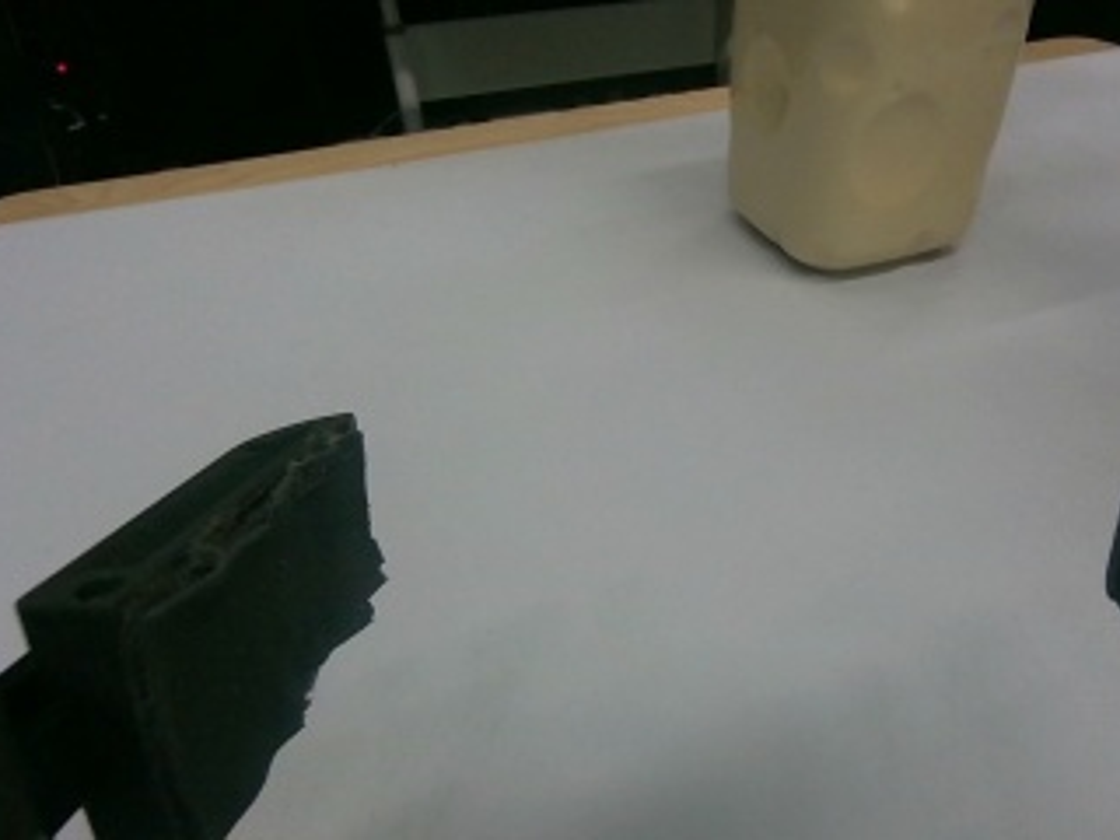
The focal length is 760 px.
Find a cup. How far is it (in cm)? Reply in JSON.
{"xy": [873, 134], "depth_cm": 25.2}
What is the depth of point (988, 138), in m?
0.272
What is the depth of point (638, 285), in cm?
28.8
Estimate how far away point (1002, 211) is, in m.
0.340
